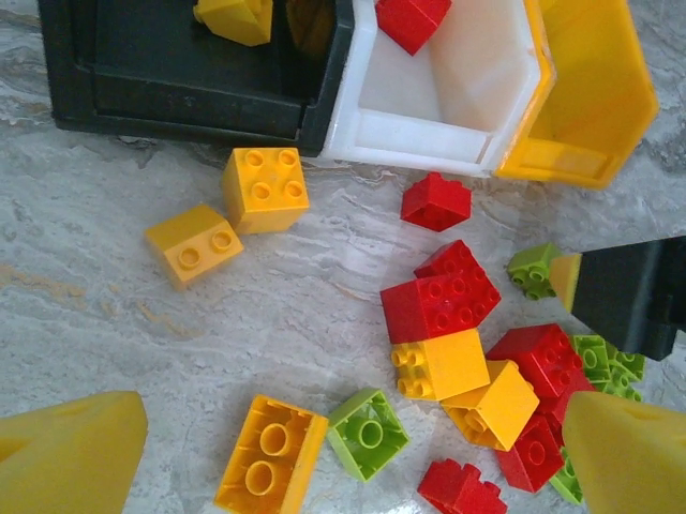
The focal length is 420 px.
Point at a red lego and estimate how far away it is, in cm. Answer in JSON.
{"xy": [436, 202], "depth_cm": 24.8}
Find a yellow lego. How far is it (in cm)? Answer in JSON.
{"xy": [270, 468], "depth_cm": 17.6}
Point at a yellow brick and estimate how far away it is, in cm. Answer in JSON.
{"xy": [440, 368], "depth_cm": 22.1}
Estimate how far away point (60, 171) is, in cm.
19.4
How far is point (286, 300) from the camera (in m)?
0.227
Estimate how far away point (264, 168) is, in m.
0.197
